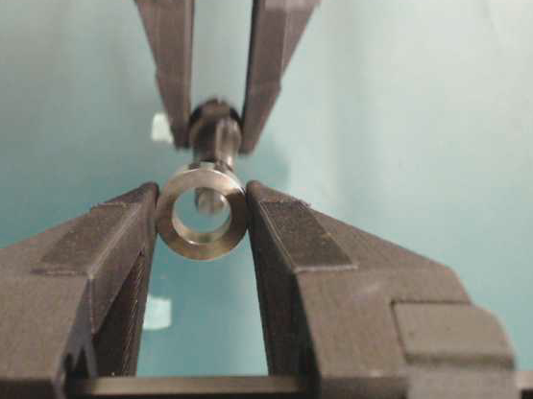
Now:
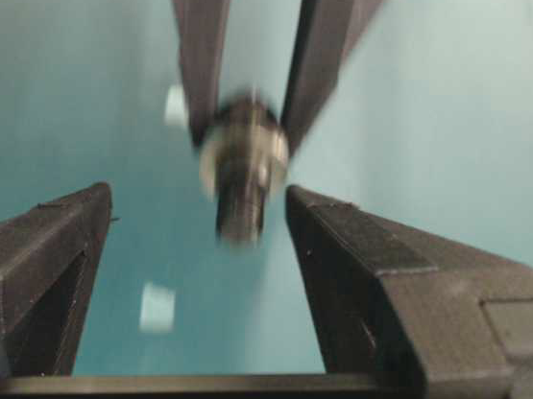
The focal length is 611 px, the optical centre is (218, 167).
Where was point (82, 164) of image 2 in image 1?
[83, 184]
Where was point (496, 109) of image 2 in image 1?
[449, 109]
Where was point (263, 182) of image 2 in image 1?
moved
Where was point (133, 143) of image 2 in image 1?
[126, 163]
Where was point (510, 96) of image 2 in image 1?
[461, 96]
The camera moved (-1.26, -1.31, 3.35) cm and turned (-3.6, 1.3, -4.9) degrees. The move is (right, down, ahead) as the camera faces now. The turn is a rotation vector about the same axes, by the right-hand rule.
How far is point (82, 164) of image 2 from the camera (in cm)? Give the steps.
In image 1: (83, 184)
Lens distortion: small
With the camera's turn undone = (83, 184) rotated by (3.6, -1.3, 4.9) degrees = (69, 133)
Parallax in y = 133 - 164 = -31 px
Pixels from centre = 133 - 167 = -34 px
Depth = (focal length × move down - pixels from centre × move ahead) / parallax = (611 × (-1.31) - (-34) × 3.35) / (-31) = (-800.41 - (-113.9)) / (-31) = -686.51 / (-31) = 22.1 cm
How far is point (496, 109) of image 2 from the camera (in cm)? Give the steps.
In image 1: (449, 109)
Lens distortion: small
With the camera's turn undone = (449, 109) rotated by (3.6, -1.3, 4.9) degrees = (441, 90)
Parallax in x = 441 - 496 = -55 px
Pixels from centre = 441 - 218 = 223 px
Depth = (focal length × move right - pixels from centre × move ahead) / parallax = (611 × (-1.26) - 223 × 3.35) / (-55) = (-769.86 - 747.05) / (-55) = -1516.91 / (-55) = 27.6 cm
